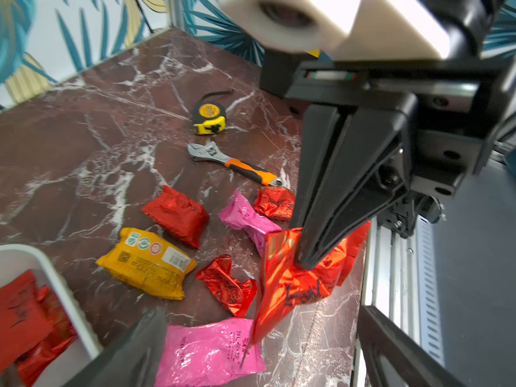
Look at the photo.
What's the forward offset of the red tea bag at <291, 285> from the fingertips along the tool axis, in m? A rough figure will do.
about 0.02 meters
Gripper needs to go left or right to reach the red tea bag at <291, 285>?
right
